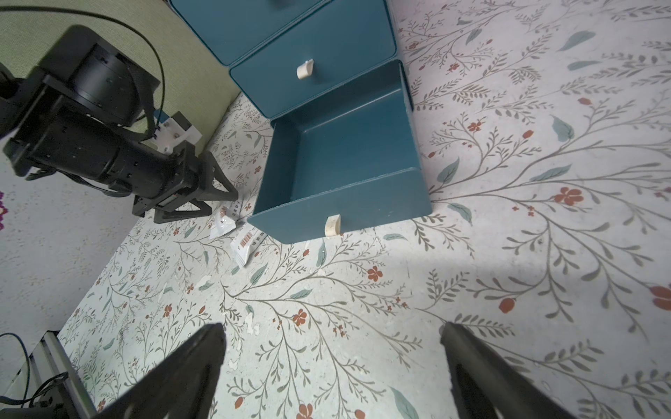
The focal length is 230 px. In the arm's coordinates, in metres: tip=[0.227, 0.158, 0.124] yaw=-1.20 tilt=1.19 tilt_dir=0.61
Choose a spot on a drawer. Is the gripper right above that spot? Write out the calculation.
Drawer: at (343, 37)
Going straight down, the gripper lands at: (411, 368)
Error right in the image: about 0.014 m (measured parallel to the ground, though from here the point appears left of the landing spot)
Error up in the image: about 0.259 m
Image right, in the arm's axes = (cos(yaw), sin(yaw)) = (cos(-1.20), sin(-1.20)) = (0.362, -0.932)
Image up, in the arm's axes = (-sin(yaw), cos(yaw)) = (0.932, 0.362)
Move = error right * image right + error up * image up = 0.014 * (0.362, -0.932) + 0.259 * (0.932, 0.362) = (0.246, 0.081) m
New position = tip + move = (0.227, 0.158) + (0.246, 0.081) = (0.473, 0.239) m
Length of the move = sqrt(0.246^2 + 0.081^2) = 0.259 m
Lined up (within 0.02 m)? 0.259 >= 0.02, so no
